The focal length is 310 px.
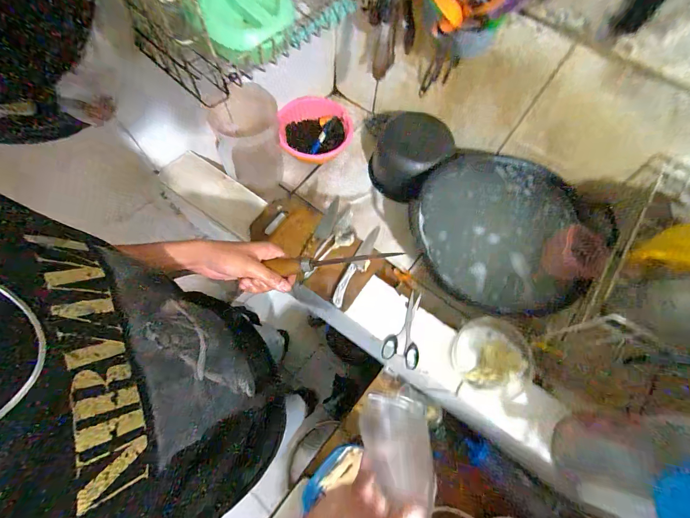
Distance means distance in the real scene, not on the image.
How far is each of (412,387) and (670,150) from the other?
0.745 meters

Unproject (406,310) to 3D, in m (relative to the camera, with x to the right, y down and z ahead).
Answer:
(0.125, 0.105, 0.640)

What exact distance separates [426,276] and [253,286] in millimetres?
497

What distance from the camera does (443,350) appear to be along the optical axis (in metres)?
0.631

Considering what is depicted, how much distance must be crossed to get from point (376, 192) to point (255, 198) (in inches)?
14.29

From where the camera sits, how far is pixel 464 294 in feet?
2.489

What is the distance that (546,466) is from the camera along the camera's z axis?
67.5 centimetres

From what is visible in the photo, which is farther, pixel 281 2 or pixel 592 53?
pixel 592 53

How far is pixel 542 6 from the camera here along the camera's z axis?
561 mm

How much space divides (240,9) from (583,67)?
625 mm

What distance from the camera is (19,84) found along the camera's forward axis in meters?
0.374

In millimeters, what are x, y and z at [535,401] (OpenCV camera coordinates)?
(361, 270, 590)

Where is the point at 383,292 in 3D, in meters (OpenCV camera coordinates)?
(0.081, 0.070, 0.653)

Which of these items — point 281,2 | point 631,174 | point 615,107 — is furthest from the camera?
point 631,174

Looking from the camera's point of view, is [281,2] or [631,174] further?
[631,174]

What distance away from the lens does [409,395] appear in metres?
0.783

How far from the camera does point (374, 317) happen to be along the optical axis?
640 mm

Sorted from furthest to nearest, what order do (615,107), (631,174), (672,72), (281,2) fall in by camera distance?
(631,174)
(615,107)
(672,72)
(281,2)

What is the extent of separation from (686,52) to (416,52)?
1.616ft

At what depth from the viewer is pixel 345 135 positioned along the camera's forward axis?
38.51 inches

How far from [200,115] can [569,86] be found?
78.5 cm

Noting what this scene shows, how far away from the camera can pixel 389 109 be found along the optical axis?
100.1 centimetres
